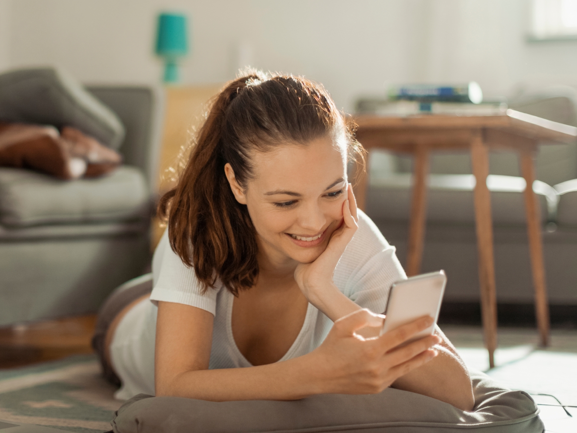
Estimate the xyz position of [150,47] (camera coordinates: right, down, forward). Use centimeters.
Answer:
(-80, -98, 405)

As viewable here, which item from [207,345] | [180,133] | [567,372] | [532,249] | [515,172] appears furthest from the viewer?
[180,133]

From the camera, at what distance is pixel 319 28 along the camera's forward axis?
12.0 feet

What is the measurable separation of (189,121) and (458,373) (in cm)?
247

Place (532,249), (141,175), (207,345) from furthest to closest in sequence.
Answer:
(141,175) → (532,249) → (207,345)

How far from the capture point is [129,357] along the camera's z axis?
4.41 feet

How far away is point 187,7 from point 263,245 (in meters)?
3.18

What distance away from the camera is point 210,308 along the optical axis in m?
1.02

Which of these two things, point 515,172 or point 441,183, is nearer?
point 441,183

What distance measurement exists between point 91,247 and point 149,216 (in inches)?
10.8

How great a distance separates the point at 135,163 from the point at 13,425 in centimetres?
124

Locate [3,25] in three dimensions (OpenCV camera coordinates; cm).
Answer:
(-172, -116, 420)

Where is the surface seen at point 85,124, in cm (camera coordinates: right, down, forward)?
(-59, -27, 201)

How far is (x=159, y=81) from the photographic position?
400cm

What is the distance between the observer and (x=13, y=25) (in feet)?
13.9

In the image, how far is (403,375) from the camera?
3.30ft

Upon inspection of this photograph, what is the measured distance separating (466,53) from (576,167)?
0.90 meters

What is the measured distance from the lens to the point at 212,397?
92 centimetres

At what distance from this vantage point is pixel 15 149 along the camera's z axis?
1781 mm

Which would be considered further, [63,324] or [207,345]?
[63,324]

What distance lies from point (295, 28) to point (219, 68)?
488 mm

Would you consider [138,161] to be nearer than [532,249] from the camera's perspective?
No

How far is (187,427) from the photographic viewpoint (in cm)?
85
